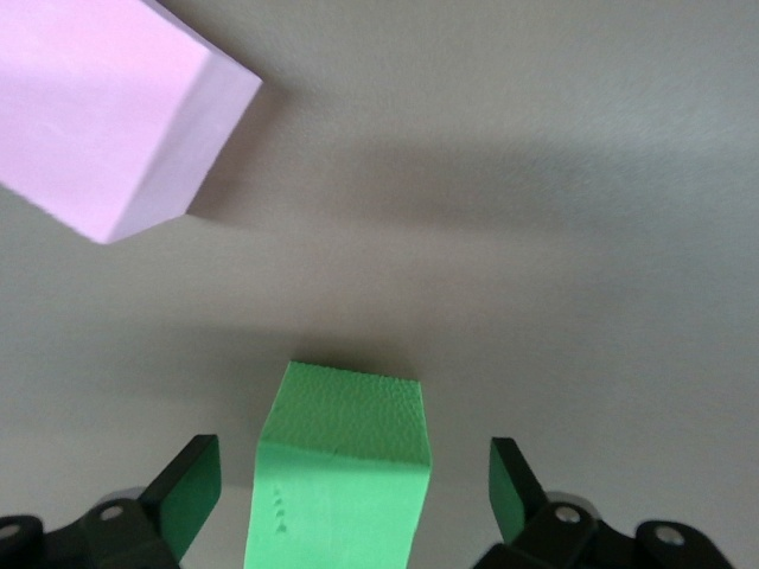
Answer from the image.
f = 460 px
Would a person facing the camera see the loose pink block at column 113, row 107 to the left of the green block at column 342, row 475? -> no
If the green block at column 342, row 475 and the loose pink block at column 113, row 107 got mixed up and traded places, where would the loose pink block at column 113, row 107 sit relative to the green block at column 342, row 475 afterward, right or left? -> right
